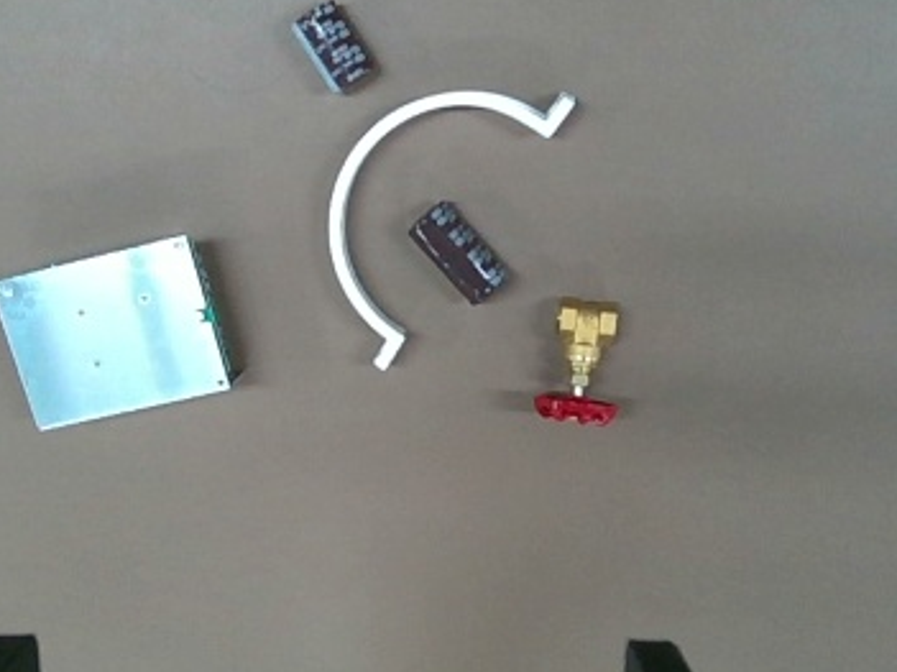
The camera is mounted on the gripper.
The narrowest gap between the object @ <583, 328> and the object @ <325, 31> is 17.8 cm.
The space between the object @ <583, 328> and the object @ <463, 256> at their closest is 3.8 cm.
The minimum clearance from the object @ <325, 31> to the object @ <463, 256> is 8.3 cm.
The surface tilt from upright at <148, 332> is 89 deg.
